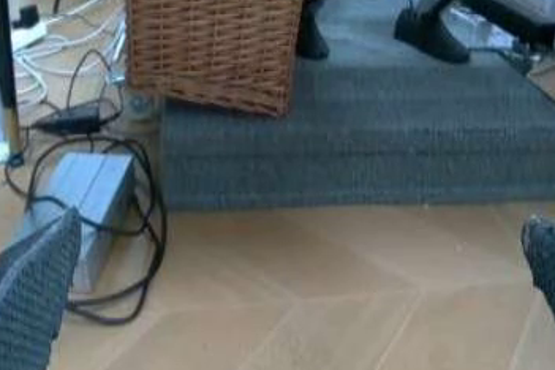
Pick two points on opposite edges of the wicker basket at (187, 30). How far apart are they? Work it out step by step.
True span ≈ 28.8 cm
Edges: (128, 20), (295, 48)
Apparent span = sqrt((295 - 128)^2 + (48 - 20)^2) = 169 px
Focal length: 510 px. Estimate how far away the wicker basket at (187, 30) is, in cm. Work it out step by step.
Depth = focal length * true span / apparent span = 510 * 28.8 / 169 = 86.9 cm
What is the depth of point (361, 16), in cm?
139.5
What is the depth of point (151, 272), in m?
0.81
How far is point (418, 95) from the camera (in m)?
1.02
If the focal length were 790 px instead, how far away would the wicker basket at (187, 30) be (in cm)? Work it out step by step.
Depth = focal length * true span / apparent span = 790 * 28.8 / 169 = 134.6 cm
